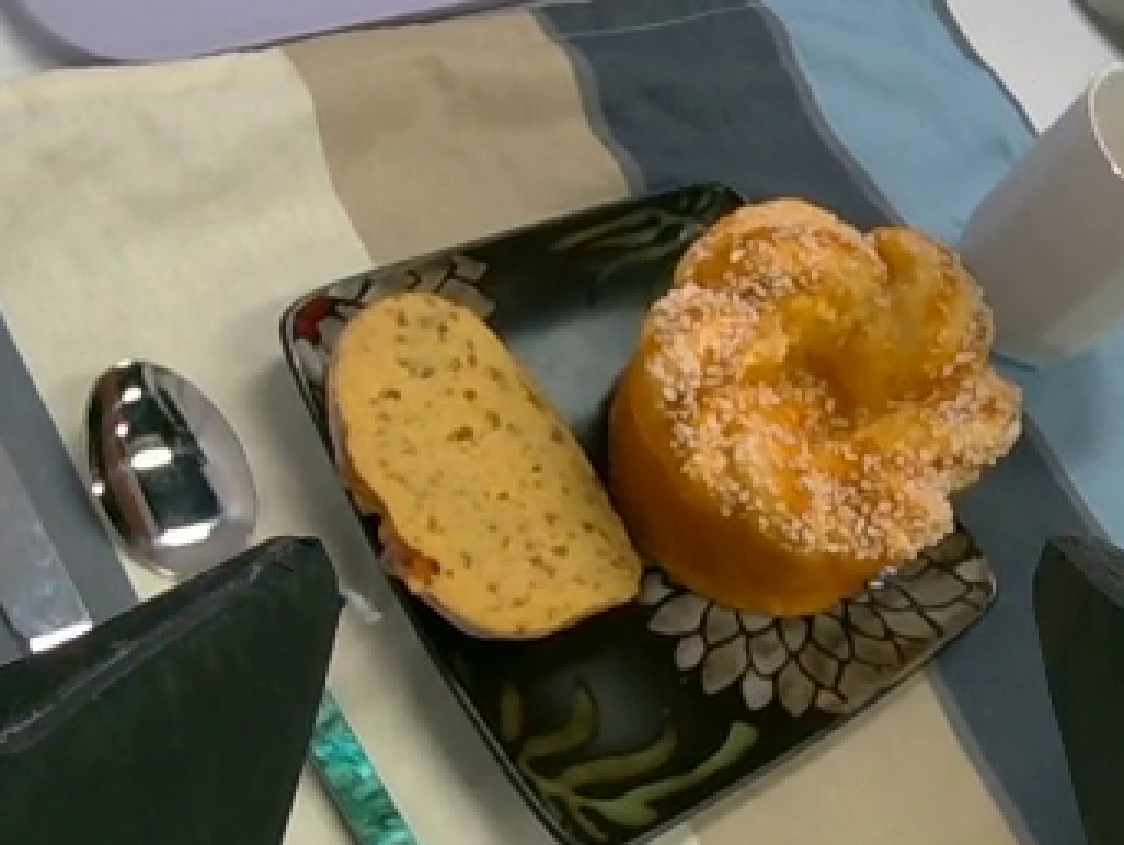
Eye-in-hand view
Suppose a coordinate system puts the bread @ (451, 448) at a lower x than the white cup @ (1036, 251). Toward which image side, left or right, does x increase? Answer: right
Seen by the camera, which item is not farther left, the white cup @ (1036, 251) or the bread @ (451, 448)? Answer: the white cup
